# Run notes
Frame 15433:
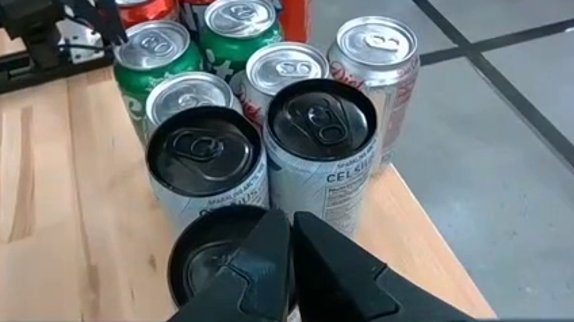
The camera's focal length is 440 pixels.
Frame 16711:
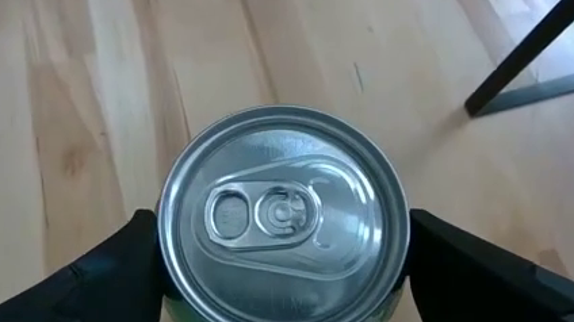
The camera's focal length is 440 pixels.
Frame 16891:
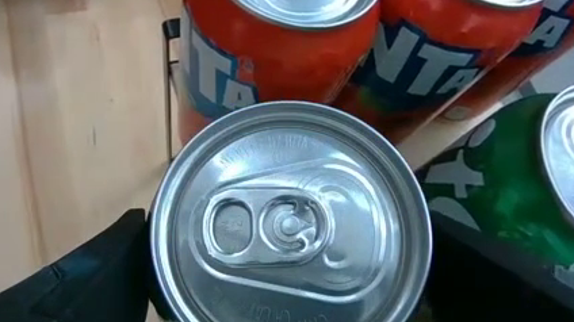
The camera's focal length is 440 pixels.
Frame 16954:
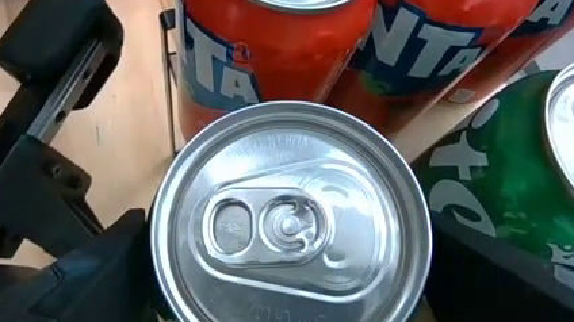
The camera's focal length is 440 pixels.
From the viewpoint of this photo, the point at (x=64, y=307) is sixty millimetres away.
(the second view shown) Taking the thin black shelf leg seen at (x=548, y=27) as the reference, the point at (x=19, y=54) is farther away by fifty-seven millimetres.
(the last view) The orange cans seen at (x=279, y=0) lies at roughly one hundred nineteen millimetres from the camera.
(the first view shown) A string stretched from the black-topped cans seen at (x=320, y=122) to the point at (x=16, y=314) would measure four hundred twenty-seven millimetres.
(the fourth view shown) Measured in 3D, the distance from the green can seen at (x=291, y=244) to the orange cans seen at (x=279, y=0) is sixty-seven millimetres.
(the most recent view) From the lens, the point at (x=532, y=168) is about one hundred eighteen millimetres away.
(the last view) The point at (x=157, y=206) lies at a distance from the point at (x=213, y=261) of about sixteen millimetres.
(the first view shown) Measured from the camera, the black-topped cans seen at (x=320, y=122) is two hundred fourteen millimetres away.
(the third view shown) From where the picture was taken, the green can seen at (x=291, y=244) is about eighty-nine millimetres away.
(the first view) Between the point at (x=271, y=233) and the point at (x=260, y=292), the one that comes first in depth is the point at (x=260, y=292).
